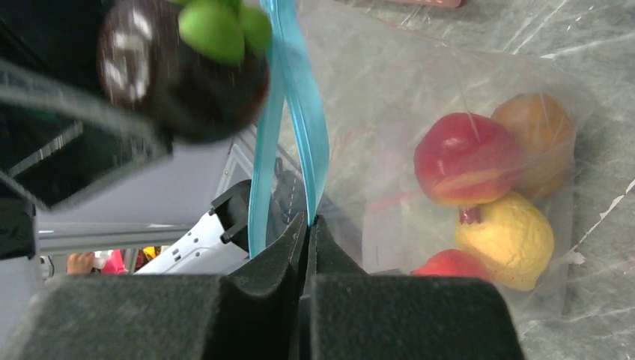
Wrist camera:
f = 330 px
Work out how far point (559, 49) is from the camera's viewpoint. [millimetres] Roughly is fine. about 288 mm
From where this photo was taken, how far away is point (554, 216)? [millimetres] Roughly is fine. about 279 mm
How far is point (389, 218) from me, looking through this camera? [millimetres] Roughly is fine. about 402 mm
Report the point-to-point distance between point (389, 218) and point (45, 55). [millimetres] Roughly is fine. about 346 mm
Depth to point (589, 269), please. [millimetres] Roughly is fine. about 265 mm
How much distance separates the camera from point (172, 40)? [millimetres] Roughly is fine. about 106 mm
Can you tell if point (257, 44) is more than 90 mm away from the camera? True or false? true
